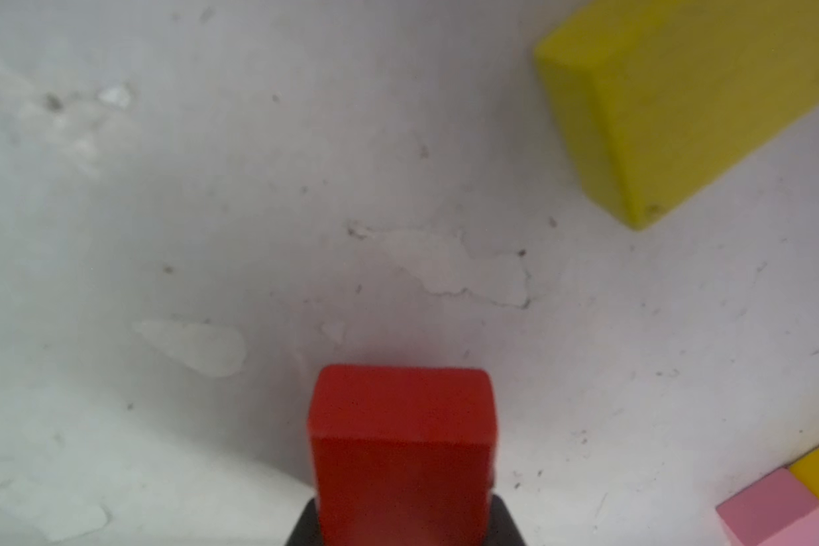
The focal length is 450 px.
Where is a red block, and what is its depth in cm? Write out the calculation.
Pixel: (401, 426)
Edge pixels: (318, 500), (488, 506)
Apparent size = sqrt((488 - 318)^2 + (506 - 500)^2) = 170 px
True size ≈ 2.8 cm
Distance from the camera = focal length * true size / apparent size = 450 * 2.8 / 170 = 7.4 cm
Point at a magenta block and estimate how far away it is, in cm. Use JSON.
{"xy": [772, 517], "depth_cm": 16.0}
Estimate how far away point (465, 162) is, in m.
0.072
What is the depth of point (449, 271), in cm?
8.2
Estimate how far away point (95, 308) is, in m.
0.069
